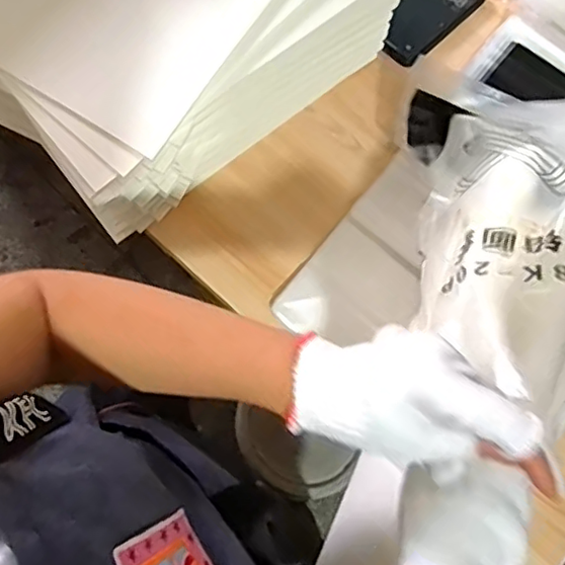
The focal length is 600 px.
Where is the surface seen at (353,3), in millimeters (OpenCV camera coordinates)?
(68, -265, 555)

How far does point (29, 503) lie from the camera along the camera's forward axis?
0.27m

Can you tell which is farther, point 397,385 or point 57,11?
point 57,11

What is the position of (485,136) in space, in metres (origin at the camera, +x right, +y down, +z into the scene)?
(0.193, -0.142, 0.588)

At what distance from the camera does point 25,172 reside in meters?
1.55

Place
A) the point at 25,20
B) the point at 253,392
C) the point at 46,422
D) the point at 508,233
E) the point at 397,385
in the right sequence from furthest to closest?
the point at 25,20 → the point at 508,233 → the point at 253,392 → the point at 397,385 → the point at 46,422

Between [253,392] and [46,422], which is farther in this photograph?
[253,392]

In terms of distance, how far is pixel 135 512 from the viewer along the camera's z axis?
32.2 centimetres

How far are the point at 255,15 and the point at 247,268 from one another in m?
0.26

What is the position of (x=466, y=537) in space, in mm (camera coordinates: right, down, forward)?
(109, 152, 400)

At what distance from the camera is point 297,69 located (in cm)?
58.7

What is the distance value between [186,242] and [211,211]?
47mm

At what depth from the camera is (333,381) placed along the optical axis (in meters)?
0.37

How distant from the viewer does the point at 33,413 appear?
30.8 centimetres

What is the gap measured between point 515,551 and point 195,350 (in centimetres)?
23.6

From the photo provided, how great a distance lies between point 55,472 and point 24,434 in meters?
0.02

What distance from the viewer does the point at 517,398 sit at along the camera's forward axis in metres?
0.37

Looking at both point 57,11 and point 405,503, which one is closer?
point 405,503

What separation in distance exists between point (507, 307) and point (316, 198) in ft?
0.98

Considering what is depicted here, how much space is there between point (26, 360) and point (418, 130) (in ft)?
1.54

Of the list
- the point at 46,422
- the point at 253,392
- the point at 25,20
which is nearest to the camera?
the point at 46,422

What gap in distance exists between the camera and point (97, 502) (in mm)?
303

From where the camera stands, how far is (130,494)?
32.6cm
